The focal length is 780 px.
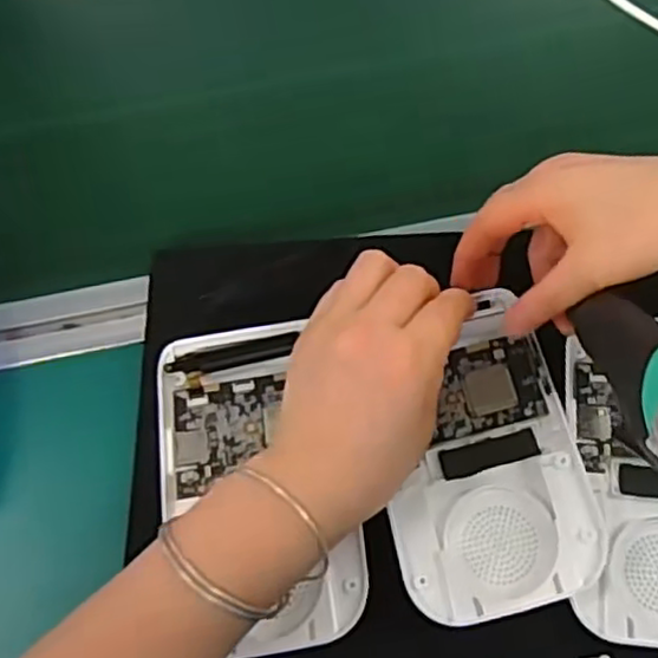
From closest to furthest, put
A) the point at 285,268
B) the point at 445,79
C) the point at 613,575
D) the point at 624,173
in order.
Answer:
1. the point at 624,173
2. the point at 613,575
3. the point at 285,268
4. the point at 445,79

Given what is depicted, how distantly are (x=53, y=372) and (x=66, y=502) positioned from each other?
7.5 centimetres

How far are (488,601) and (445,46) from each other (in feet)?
1.730

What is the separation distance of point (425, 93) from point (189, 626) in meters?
0.553

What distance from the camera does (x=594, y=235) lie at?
0.343 meters

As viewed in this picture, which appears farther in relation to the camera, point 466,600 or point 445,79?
point 445,79

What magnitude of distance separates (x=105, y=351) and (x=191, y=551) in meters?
0.189

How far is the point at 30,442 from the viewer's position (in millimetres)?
468

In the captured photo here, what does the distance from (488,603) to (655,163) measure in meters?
0.210

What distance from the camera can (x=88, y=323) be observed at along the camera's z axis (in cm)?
49.0

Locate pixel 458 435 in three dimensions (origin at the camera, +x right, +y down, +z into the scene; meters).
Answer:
(0.067, 0.053, 0.394)

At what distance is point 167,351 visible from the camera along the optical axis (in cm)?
42.3

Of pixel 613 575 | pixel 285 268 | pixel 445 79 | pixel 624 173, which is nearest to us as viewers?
pixel 624 173

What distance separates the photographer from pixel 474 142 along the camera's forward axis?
2.368 feet

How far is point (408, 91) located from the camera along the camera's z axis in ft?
2.424

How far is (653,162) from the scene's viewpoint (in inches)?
12.90

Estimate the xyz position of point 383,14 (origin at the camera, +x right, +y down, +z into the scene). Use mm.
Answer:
(53, -302, 722)

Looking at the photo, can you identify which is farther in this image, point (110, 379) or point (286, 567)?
point (110, 379)

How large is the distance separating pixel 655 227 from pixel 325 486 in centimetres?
18.4

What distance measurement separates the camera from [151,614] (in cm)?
32.8

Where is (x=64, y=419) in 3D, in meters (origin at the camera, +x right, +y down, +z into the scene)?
(-0.152, 0.051, 0.478)

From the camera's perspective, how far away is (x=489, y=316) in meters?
0.412
